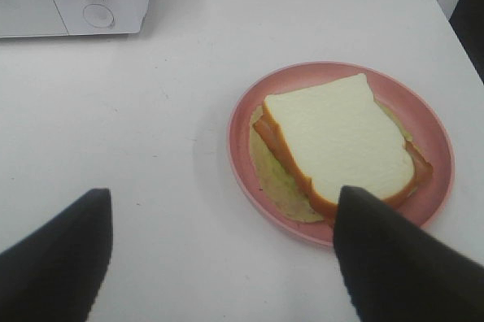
Would the horizontal pixel coordinate of the centre be smaller than that of the sandwich at [337, 141]?
yes
If arms enter from the left and right edges of the photo and the nearer arm always does the grasp, should the left arm take the sandwich at [337, 141]?
no
